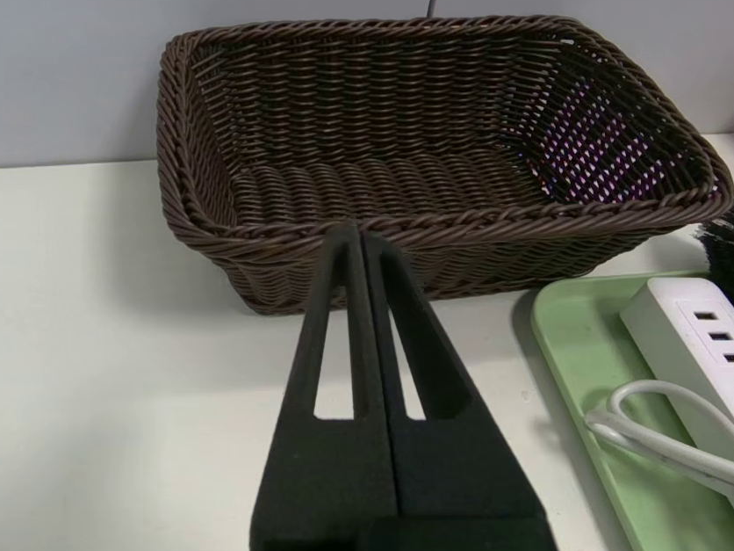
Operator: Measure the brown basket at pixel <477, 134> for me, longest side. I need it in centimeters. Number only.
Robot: 29.6
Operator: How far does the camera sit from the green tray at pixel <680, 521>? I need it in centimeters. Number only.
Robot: 26.8
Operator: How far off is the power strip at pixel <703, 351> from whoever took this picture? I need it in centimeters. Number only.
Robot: 29.5
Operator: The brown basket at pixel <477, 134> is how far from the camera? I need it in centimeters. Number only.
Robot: 44.5
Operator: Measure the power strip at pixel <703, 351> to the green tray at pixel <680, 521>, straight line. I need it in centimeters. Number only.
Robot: 8.7
